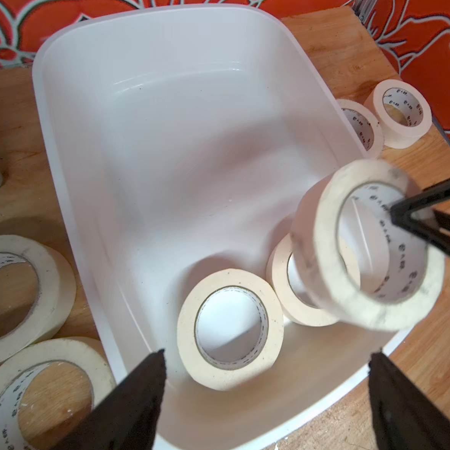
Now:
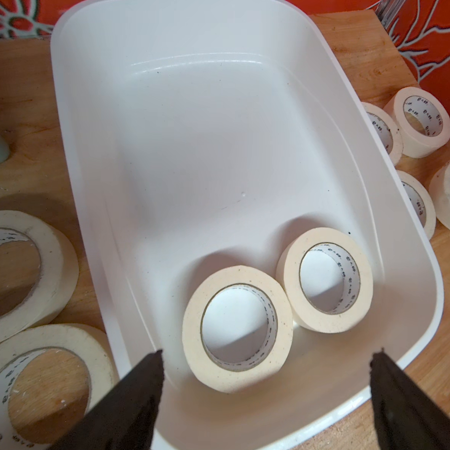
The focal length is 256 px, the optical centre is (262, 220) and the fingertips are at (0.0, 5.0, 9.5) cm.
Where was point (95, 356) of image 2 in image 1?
[96, 366]
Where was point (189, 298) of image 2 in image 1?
[182, 304]
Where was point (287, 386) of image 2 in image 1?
[281, 380]
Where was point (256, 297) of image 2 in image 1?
[248, 298]
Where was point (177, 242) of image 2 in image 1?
[168, 251]
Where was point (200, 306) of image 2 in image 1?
[193, 310]
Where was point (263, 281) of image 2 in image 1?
[252, 282]
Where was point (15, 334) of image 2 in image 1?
[19, 350]
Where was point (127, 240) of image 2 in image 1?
[119, 252]
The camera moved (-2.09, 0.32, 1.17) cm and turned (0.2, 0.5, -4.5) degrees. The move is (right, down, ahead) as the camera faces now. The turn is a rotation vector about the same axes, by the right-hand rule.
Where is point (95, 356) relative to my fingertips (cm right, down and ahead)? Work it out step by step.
Same point in image 1: (96, 366)
Lens distortion: small
Without the rotation = (96, 366) rotated by (-0.2, -0.5, 4.5) degrees = (81, 354)
Shift in x = 81 − 95 = -14 px
Pixels from centre = 81 − 262 = -181 px
Depth = (focal length × move right − pixels from centre × move ahead) / shift = (256 × (-2.09) − (-181) × 1.17) / (-14) = (-535.04 − (-211.77)) / (-14) = -323.27 / (-14) = 23.1 cm
Right of the camera ≈ -15.1 cm
Down from the camera ≈ 11.6 cm
From the fingertips = (right, down, depth) − fingertips = (-15.1, 11.6, 23.1) − (0.0, 5.0, 9.5) = (-15.1, 6.6, 13.6) cm
Between the fingers? no
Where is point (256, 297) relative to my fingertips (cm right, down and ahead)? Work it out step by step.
Same point in image 1: (248, 298)
Lens distortion: small
Without the rotation = (248, 298) rotated by (-0.2, -0.5, 4.5) degrees = (240, 298)
Shift in x = 240 − 256 = -16 px
Pixels from centre = 240 − 262 = -22 px
Depth = (focal length × move right − pixels from centre × move ahead) / shift = (256 × (-2.09) − (-22) × 1.17) / (-16) = (-535.04 − (-25.74)) / (-16) = -509.3 / (-16) = 31.8 cm
Right of the camera ≈ -0.8 cm
Down from the camera ≈ 9.0 cm
From the fingertips = (right, down, depth) − fingertips = (-0.8, 9.0, 31.8) − (0.0, 5.0, 9.5) = (-0.8, 4.0, 22.3) cm
Between the fingers? no
